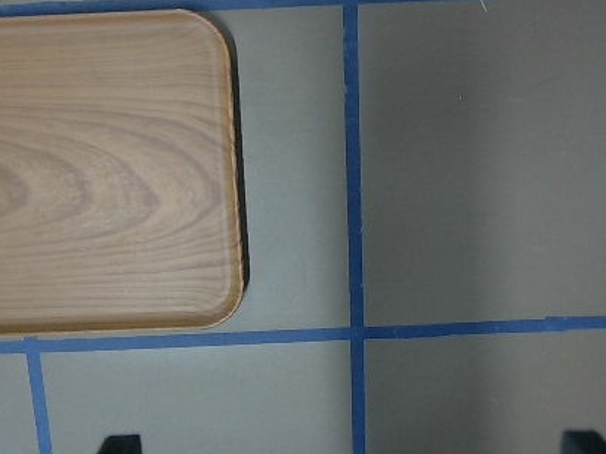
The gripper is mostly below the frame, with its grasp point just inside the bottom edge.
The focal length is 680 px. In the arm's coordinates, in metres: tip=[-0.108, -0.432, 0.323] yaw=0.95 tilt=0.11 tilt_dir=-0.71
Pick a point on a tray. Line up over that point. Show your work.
Tray: pixel (28, 172)
Going straight down, the gripper lands at: (315, 186)
Error right in the picture ≈ -0.200 m
Error up in the picture ≈ 0.012 m
Picture right, in the arm's axes = (cos(yaw), sin(yaw)) = (cos(0.95), sin(0.95)) = (0.582, 0.813)
Picture up, in the arm's axes = (-sin(yaw), cos(yaw)) = (-0.813, 0.582)
Move = error right * picture right + error up * picture up = -0.200 * (0.582, 0.813) + 0.012 * (-0.813, 0.582) = (-0.126, -0.156) m
New position = tip + move = (-0.108, -0.432) + (-0.126, -0.156) = (-0.234, -0.588) m
Length of the move = sqrt((-0.126)^2 + (-0.156)^2) = 0.201 m
Lined up before the move (within 0.02 m)? 0.201 >= 0.02, so no
